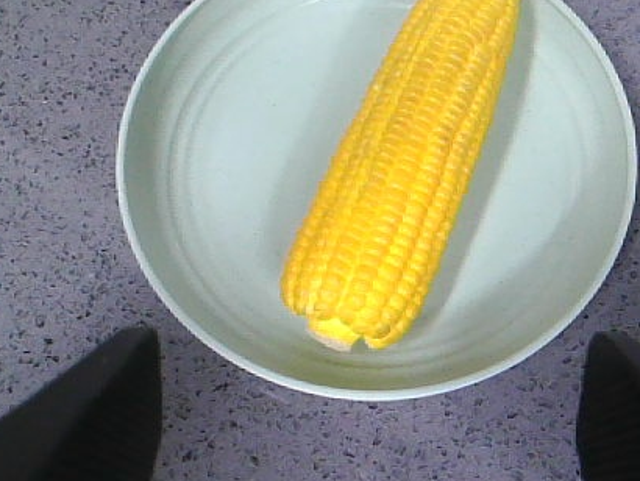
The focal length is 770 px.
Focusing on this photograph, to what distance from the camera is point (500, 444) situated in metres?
0.279

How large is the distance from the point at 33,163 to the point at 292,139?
107 mm

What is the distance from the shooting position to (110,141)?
32.9 centimetres

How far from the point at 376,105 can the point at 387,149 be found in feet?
0.065

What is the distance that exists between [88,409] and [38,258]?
0.772 feet

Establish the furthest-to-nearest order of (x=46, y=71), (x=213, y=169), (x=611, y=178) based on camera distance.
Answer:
1. (x=46, y=71)
2. (x=213, y=169)
3. (x=611, y=178)

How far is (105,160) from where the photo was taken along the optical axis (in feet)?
1.072

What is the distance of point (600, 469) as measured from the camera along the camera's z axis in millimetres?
112

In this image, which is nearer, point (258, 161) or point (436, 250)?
point (436, 250)

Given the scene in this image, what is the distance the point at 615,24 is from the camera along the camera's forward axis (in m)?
0.333

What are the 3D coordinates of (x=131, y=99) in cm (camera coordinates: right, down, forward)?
(-7.2, -5.5, 30.2)

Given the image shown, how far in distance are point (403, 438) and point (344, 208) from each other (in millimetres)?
88

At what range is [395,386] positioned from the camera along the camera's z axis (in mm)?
267

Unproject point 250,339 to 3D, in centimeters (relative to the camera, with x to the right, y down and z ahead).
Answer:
(-2.4, 3.5, 27.8)

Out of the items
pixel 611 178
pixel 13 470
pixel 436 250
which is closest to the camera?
pixel 13 470

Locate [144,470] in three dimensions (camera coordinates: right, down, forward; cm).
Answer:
(-2.5, 3.3, 11.7)

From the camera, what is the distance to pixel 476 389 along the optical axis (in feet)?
0.936

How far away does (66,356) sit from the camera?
11.81 inches

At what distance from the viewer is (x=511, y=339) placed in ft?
0.897

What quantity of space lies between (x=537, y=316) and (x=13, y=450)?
220 mm

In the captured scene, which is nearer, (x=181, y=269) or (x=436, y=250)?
(x=436, y=250)

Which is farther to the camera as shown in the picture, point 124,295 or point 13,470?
point 124,295

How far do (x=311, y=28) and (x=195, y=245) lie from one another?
108 mm
